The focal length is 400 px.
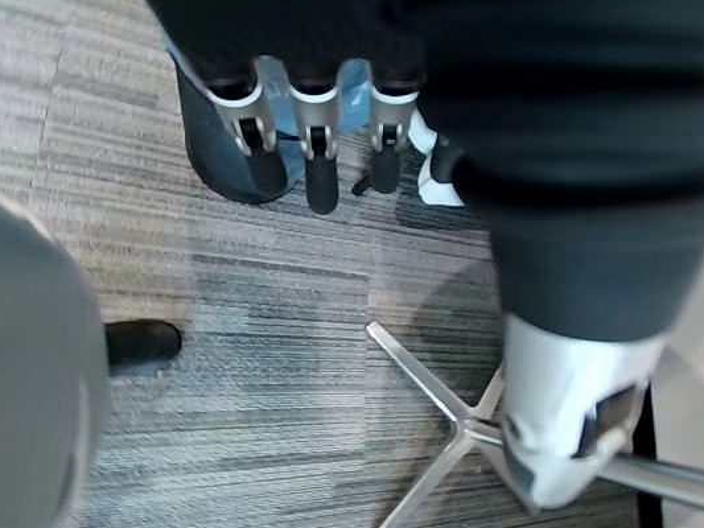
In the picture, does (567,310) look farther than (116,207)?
No

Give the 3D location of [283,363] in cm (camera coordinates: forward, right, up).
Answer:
(58.7, -10.0, -14.6)

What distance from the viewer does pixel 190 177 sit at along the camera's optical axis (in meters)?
0.58

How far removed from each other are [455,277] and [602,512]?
555 mm

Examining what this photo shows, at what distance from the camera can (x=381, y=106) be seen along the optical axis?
0.14 m

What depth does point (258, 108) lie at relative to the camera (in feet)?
0.42

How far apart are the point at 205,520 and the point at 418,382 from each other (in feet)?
1.13

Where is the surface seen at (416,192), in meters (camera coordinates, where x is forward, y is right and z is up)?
(0.730, 0.119, 0.131)

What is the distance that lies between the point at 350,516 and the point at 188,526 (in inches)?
8.85

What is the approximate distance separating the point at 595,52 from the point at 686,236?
24mm

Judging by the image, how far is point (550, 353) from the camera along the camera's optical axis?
62 mm

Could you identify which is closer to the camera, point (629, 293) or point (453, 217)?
point (629, 293)

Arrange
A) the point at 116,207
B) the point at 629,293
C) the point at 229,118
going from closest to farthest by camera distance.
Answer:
1. the point at 629,293
2. the point at 229,118
3. the point at 116,207

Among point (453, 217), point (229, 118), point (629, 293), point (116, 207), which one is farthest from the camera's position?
point (453, 217)

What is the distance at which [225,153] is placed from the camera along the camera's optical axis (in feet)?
1.60

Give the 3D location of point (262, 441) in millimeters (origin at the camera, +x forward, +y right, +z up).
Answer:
(559, -125, -248)

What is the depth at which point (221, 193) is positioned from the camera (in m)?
0.58

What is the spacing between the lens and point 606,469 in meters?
0.41

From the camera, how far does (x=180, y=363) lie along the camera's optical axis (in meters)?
0.53

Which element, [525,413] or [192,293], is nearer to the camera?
[525,413]

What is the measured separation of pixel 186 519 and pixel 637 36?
0.63 metres

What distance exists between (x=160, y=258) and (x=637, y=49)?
0.58 metres

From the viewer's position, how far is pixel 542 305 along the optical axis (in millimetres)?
59
